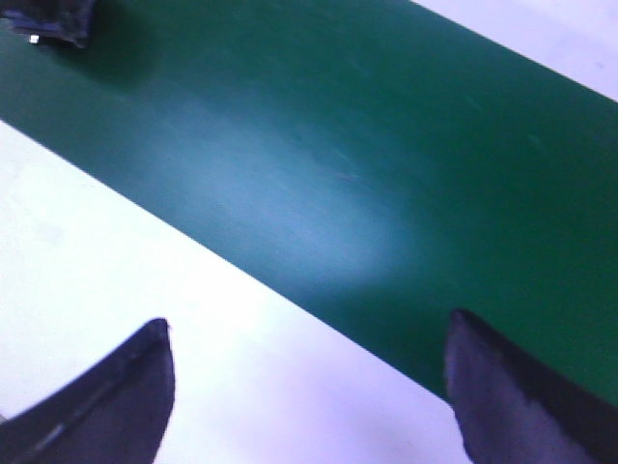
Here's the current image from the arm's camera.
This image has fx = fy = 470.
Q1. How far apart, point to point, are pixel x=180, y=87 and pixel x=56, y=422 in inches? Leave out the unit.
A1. 7.2

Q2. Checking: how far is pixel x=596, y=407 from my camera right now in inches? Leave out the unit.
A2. 2.9

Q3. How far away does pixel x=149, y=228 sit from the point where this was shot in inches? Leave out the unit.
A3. 11.6

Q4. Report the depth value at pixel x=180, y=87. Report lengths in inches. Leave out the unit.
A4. 9.0

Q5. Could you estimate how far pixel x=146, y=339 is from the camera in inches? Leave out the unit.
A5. 4.0

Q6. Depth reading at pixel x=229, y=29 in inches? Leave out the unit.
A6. 9.1

